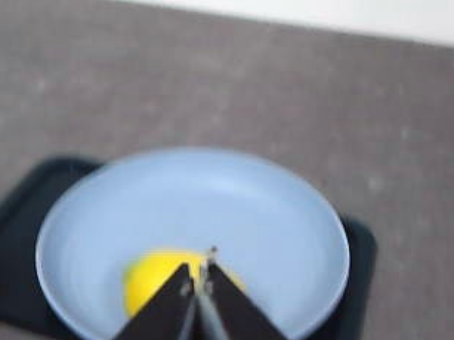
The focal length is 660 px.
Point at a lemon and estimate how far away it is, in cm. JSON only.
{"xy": [151, 274], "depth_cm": 37.3}
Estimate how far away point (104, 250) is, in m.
0.450
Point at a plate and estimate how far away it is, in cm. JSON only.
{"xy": [218, 206], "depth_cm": 48.8}
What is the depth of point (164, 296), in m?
0.112
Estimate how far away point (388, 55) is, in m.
0.714
